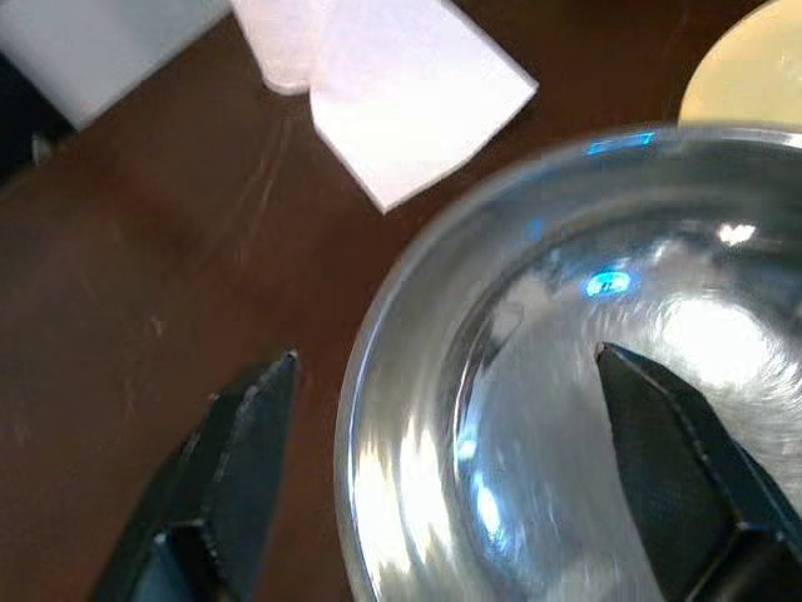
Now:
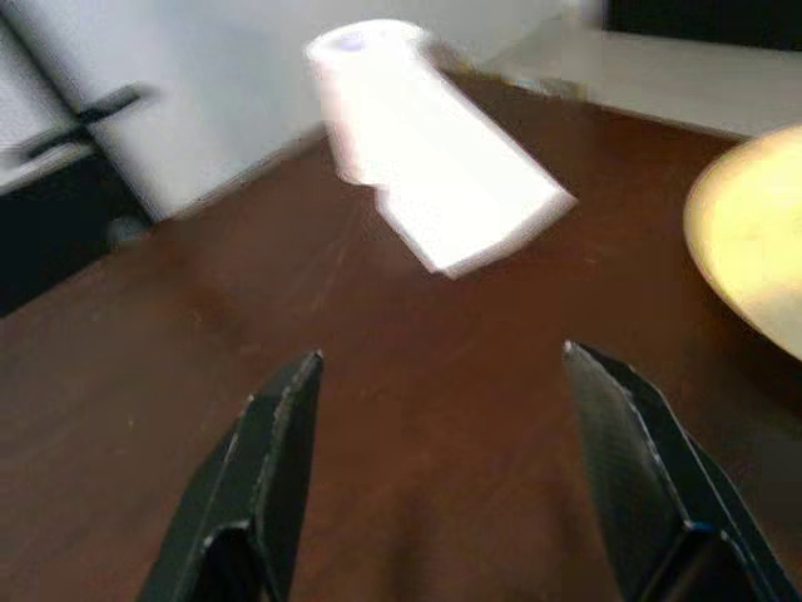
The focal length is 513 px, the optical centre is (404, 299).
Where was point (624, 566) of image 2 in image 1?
on the gripper
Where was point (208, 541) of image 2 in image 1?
on the gripper
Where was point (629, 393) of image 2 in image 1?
on the gripper
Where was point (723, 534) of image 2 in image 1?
on the gripper
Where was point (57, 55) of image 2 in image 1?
out of view
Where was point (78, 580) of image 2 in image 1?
out of view
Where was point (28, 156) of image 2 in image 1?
out of view
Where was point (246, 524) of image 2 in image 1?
on the gripper
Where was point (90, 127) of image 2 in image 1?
out of view
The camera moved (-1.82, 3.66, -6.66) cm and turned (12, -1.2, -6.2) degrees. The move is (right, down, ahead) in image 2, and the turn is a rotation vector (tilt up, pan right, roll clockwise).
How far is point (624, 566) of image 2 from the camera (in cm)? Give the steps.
Match in image 1: it moves with the camera, so can't triangulate
Estimated depth: about 7.9 cm
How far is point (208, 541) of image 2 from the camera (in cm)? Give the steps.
Match in image 1: it moves with the camera, so can't triangulate
Estimated depth: about 6.5 cm
